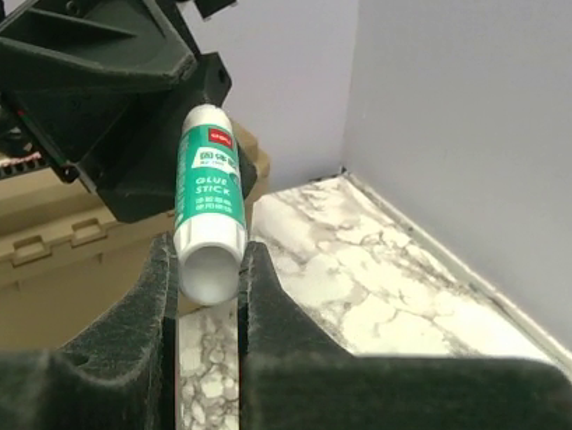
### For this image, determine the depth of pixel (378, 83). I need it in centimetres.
~82.0 centimetres

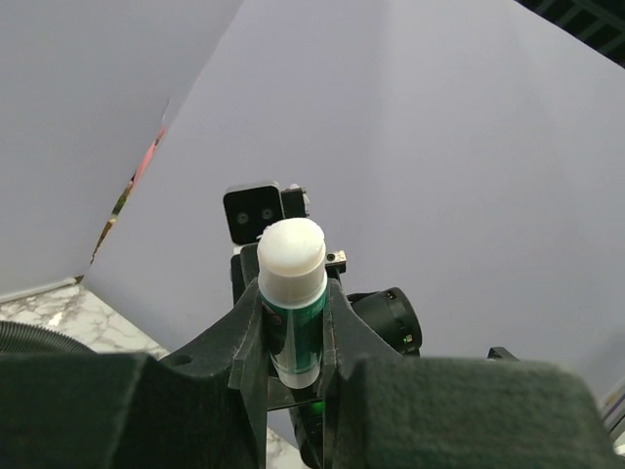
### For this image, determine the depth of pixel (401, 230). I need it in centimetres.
~74.6 centimetres

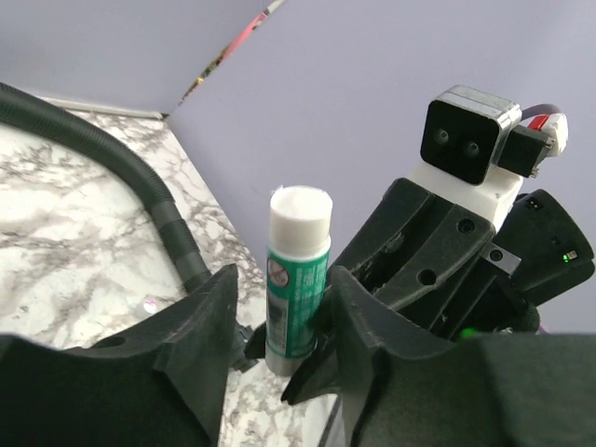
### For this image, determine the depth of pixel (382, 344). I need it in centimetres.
~7.3 centimetres

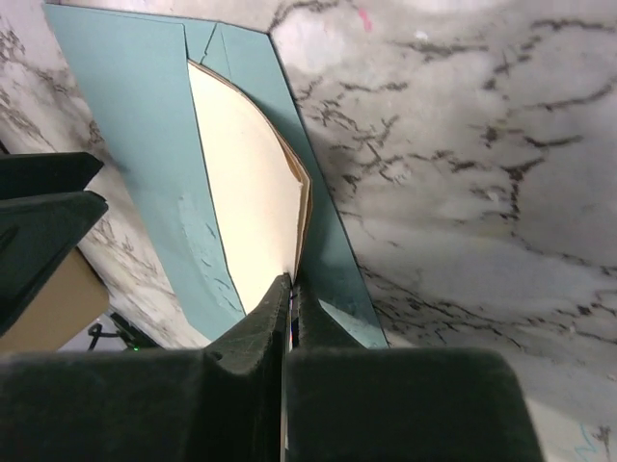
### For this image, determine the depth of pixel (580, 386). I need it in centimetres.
~9.3 centimetres

